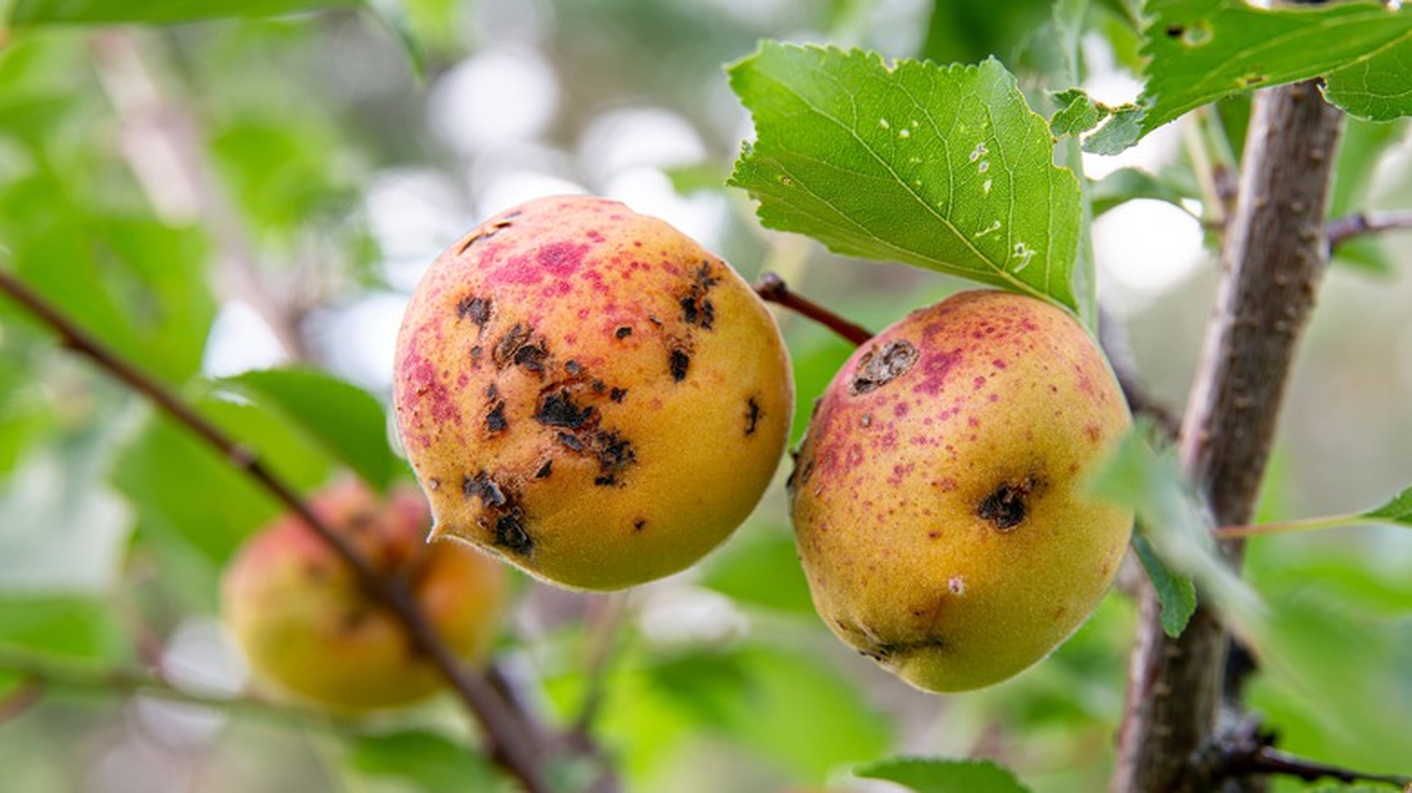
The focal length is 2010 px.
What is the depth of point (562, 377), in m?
0.233
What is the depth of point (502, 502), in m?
0.236
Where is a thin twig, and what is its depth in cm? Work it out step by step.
Position in the image: (810, 310)
Edges: (759, 283), (868, 339)
Size in pixels = √((868 − 759)² + (339 − 283)²) = 123 px
Actual size ≈ 1.6 cm
Distance = focal length × actual size / size in pixels = 2010 × 1.6 / 123 = 26.1 cm
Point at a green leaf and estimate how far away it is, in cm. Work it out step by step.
Position in the image: (911, 165)
Edges: (734, 85), (1078, 234)
Size in pixels = √((1078 − 734)² + (234 − 85)²) = 375 px
Actual size ≈ 4.3 cm
Distance = focal length × actual size / size in pixels = 2010 × 4.3 / 375 = 23.0 cm
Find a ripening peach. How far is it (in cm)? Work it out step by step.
Position in the image: (962, 491)
Edges: (915, 683), (1009, 296)
Size in pixels = √((1009 − 915)² + (683 − 296)²) = 398 px
Actual size ≈ 4.6 cm
Distance = focal length × actual size / size in pixels = 2010 × 4.6 / 398 = 23.2 cm
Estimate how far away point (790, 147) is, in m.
0.227
